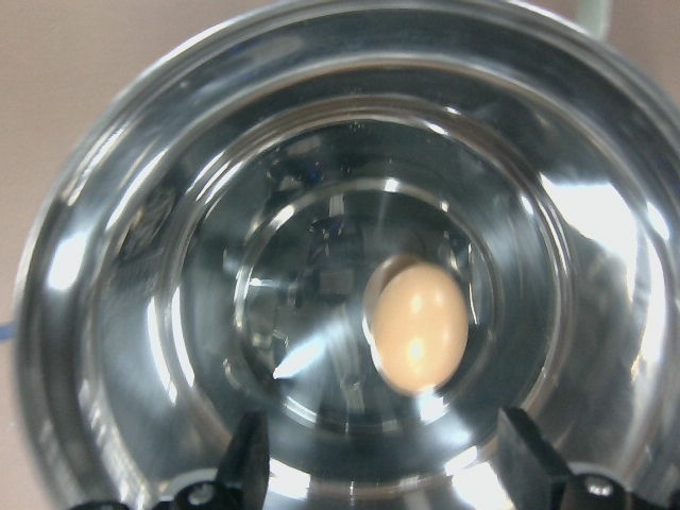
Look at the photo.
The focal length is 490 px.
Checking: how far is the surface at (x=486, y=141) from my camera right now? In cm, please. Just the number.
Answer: 22.6
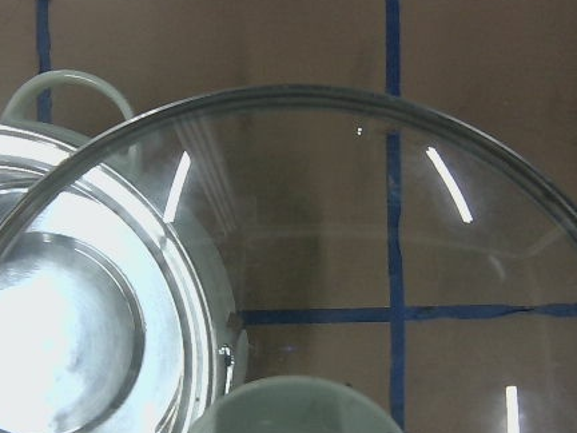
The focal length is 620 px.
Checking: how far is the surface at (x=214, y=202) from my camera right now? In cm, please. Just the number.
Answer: 40.3
